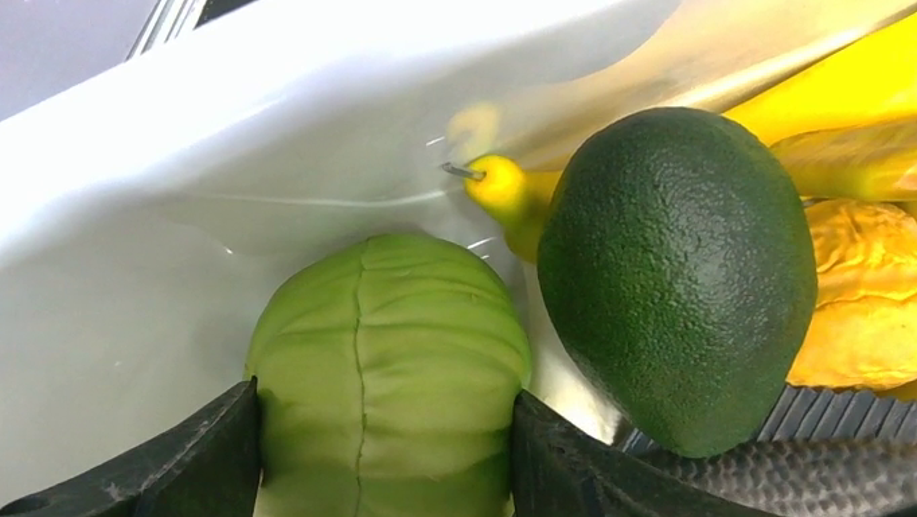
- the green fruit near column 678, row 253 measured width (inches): 2.4
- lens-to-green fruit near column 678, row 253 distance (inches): 4.7
